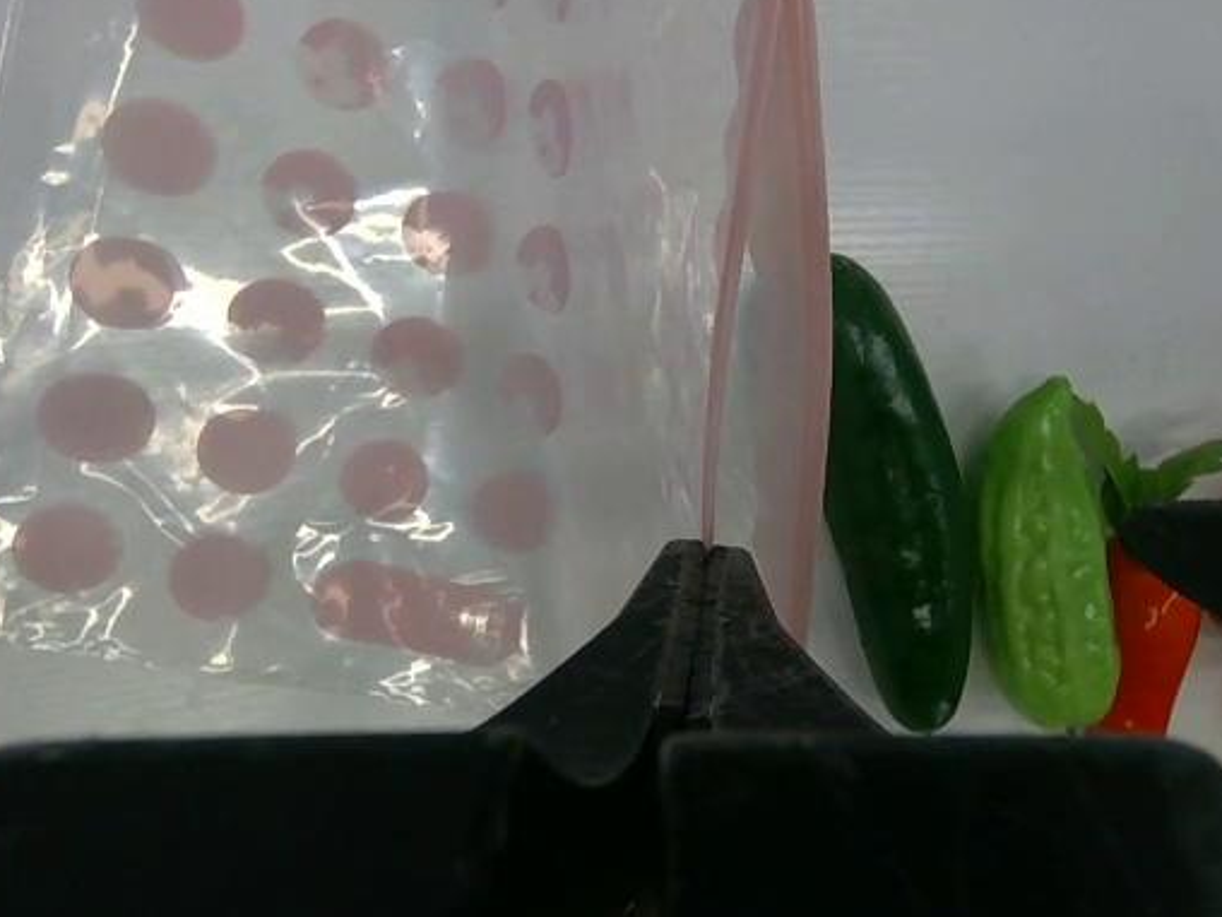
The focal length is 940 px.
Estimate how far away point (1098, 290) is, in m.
0.364
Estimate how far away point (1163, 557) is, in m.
0.199
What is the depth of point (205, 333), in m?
0.277
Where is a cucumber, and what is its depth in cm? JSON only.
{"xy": [896, 506], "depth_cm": 30.7}
